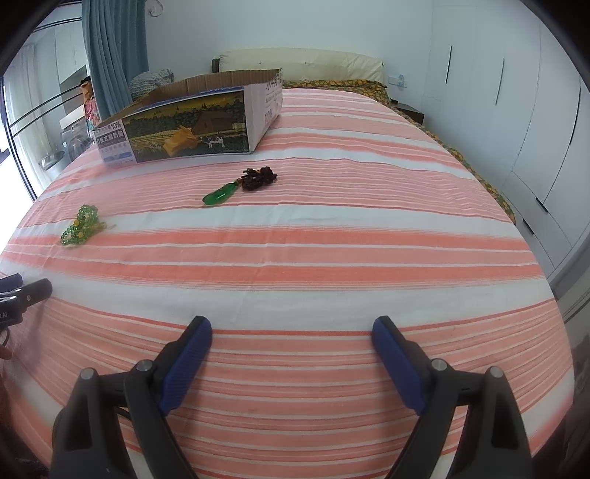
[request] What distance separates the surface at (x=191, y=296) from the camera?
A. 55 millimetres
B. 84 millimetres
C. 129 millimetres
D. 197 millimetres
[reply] C
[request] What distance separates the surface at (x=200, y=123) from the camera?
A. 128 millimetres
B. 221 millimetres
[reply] B
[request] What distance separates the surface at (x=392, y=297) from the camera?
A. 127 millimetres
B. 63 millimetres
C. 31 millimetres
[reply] A
